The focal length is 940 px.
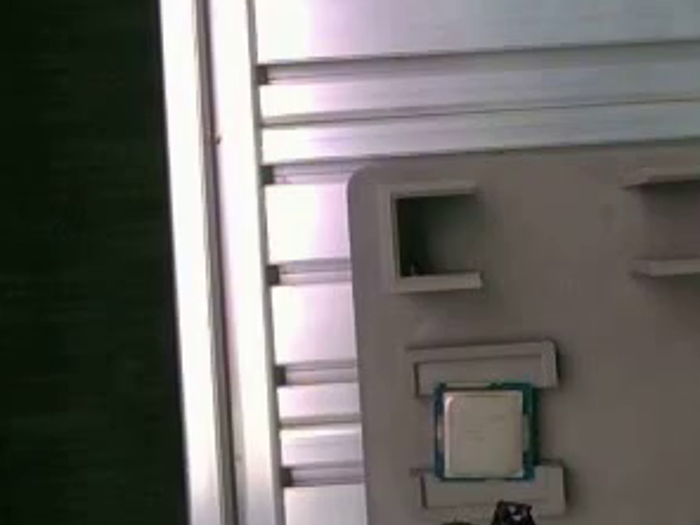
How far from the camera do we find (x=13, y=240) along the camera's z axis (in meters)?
1.26

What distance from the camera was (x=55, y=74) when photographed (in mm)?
1252

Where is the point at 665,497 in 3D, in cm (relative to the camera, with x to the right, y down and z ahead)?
(12.4, 9.2, 36.5)

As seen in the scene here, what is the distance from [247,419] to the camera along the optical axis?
1.252 feet

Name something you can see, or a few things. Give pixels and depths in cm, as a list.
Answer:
- grey tray (665, 353): 36.3 cm
- cpu (481, 436): 35.5 cm

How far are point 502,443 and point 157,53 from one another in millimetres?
998

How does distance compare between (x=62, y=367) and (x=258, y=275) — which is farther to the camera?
(x=62, y=367)

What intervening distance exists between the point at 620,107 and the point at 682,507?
160 mm

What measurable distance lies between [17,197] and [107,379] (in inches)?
10.49

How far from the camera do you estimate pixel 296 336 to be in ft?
1.25

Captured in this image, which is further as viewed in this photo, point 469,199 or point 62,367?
point 62,367

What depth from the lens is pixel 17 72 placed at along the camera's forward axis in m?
1.26

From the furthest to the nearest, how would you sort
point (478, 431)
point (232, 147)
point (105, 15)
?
point (105, 15), point (232, 147), point (478, 431)

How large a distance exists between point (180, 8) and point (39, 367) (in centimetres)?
98.2

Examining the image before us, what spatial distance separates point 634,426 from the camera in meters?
0.36

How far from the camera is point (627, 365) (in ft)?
1.19

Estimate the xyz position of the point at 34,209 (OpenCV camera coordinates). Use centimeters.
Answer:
(-41.2, -7.2, 126.1)

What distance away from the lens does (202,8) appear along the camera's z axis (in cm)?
37.8
